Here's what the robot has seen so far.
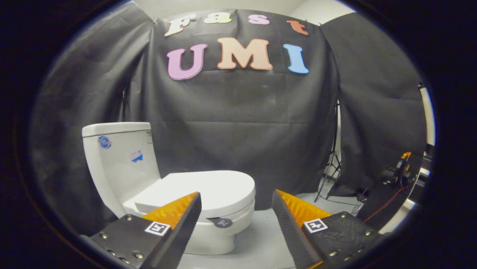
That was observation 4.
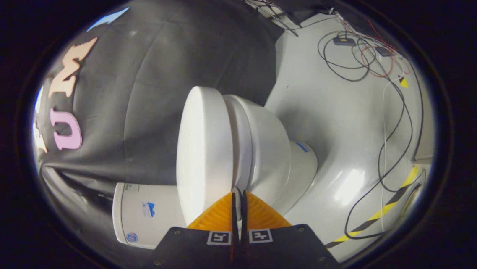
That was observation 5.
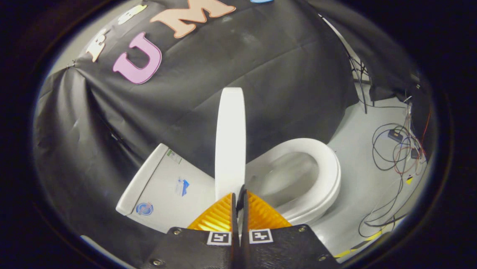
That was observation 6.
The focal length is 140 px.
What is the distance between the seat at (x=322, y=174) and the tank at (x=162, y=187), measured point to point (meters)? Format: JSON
{"result_m": 0.455}
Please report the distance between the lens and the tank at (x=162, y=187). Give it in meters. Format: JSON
{"result_m": 0.335}
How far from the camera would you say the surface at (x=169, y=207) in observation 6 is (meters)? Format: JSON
{"result_m": 0.299}
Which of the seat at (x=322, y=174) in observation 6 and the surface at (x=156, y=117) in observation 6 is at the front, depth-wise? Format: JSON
{"result": "seat at (x=322, y=174) in observation 6"}
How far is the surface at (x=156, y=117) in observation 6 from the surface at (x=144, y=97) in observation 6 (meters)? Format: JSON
{"result_m": 0.150}
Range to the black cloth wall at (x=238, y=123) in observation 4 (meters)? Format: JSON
{"result_m": 0.830}
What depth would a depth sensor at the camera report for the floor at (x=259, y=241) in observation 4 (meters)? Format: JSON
{"result_m": 0.539}
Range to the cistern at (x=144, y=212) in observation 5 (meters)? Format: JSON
{"result_m": 0.311}
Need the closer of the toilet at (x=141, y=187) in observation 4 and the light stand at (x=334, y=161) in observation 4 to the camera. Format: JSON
{"result": "toilet"}
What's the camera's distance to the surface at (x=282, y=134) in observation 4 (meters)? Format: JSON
{"result_m": 0.831}
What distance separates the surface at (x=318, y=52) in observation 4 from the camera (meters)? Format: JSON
{"result_m": 0.775}
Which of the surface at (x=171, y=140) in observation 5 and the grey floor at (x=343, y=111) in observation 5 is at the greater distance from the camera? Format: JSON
{"result": "surface at (x=171, y=140) in observation 5"}
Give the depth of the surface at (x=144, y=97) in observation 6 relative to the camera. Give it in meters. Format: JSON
{"result_m": 0.610}
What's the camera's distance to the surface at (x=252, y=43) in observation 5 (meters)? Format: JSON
{"result_m": 0.584}
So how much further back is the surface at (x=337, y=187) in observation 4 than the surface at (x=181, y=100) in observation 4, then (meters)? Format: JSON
{"result_m": 0.145}
